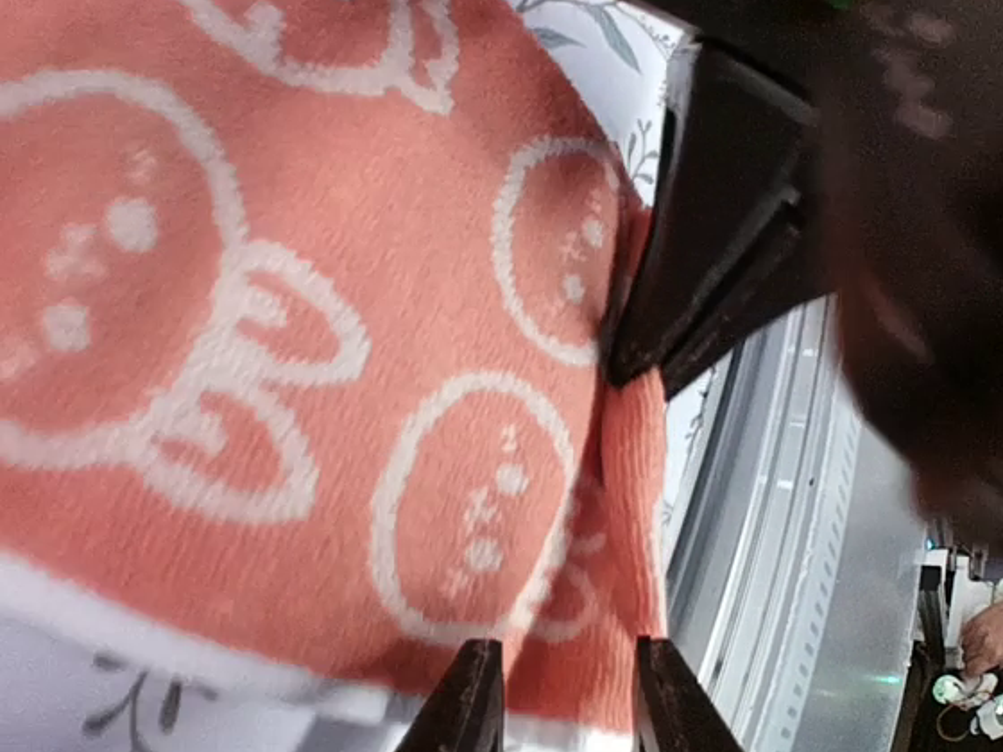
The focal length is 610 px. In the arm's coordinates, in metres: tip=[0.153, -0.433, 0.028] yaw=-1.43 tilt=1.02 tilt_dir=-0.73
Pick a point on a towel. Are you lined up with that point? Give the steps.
Towel: pixel (319, 219)
Spot straight below the gripper: (502, 643)
Offset right in the picture ≈ -0.039 m
Offset up in the picture ≈ 0.069 m
Picture right, in the arm's axes = (cos(yaw), sin(yaw)) = (cos(-1.43), sin(-1.43)) = (0.140, -0.990)
Picture up, in the arm's axes = (-sin(yaw), cos(yaw)) = (0.990, 0.140)
Move = offset right × picture right + offset up × picture up = -0.039 × (0.140, -0.990) + 0.069 × (0.990, 0.140) = (0.063, 0.048) m
New position = tip + move = (0.153, -0.433) + (0.063, 0.048) = (0.216, -0.385) m
Length of the move = √(0.063² + 0.048²) = 0.079 m
Lined up (within 0.02 m)? 0.079 ≥ 0.02, so no
